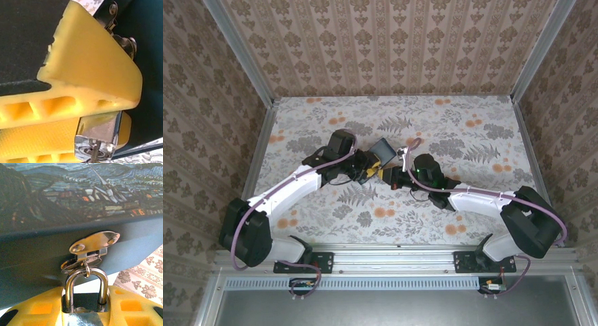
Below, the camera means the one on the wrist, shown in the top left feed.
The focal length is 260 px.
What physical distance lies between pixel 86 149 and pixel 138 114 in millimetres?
31

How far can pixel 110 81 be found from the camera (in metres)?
0.083

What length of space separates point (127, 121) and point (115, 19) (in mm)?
47

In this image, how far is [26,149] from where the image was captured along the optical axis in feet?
0.359

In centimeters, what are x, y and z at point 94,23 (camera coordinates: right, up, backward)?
(0.4, 2.0, -8.8)

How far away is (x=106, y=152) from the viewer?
0.094m

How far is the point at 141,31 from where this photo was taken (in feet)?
0.354

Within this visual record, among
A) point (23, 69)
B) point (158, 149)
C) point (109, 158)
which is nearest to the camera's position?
point (23, 69)

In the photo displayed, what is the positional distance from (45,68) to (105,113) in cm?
3.0

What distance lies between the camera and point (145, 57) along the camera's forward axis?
0.107 m

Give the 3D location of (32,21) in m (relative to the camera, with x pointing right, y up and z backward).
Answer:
(-0.016, 0.019, -0.083)

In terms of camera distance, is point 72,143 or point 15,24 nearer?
point 15,24

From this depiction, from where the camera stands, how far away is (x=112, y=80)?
83 mm

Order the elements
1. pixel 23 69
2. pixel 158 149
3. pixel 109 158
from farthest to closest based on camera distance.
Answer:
1. pixel 158 149
2. pixel 109 158
3. pixel 23 69

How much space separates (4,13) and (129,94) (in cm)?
5.0

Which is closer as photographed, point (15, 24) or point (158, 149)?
point (15, 24)

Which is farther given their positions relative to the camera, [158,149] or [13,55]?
[158,149]

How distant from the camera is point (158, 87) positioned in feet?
0.335

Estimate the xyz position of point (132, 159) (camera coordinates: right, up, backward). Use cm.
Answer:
(5.5, -8.4, -27.2)

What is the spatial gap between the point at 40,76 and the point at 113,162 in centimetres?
24.2

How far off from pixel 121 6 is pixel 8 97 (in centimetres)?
7.0

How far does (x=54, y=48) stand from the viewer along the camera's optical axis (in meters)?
0.076

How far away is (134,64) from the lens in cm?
9.3
